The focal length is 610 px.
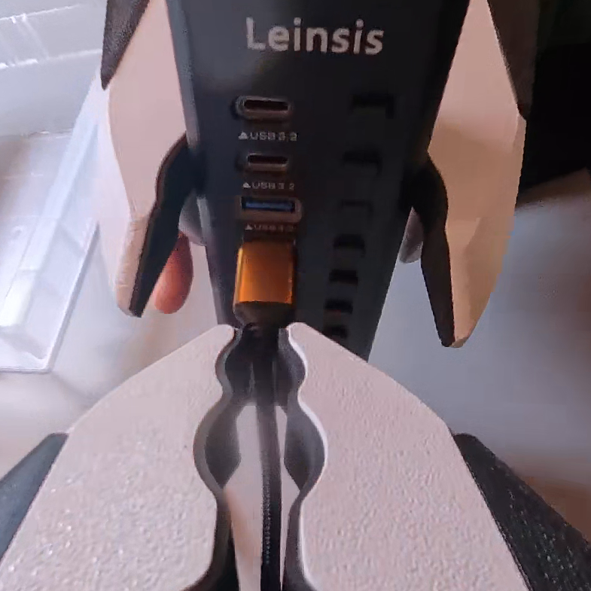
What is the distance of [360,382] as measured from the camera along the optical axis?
0.352ft

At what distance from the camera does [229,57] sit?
11.4 centimetres

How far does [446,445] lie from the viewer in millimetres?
92

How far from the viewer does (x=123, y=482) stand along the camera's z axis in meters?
0.082

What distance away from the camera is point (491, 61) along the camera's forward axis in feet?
0.515

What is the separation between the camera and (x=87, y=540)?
72 mm

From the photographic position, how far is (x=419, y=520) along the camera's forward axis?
0.256 feet

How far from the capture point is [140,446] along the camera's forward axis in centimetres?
8.9

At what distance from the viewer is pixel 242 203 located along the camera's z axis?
0.143 metres
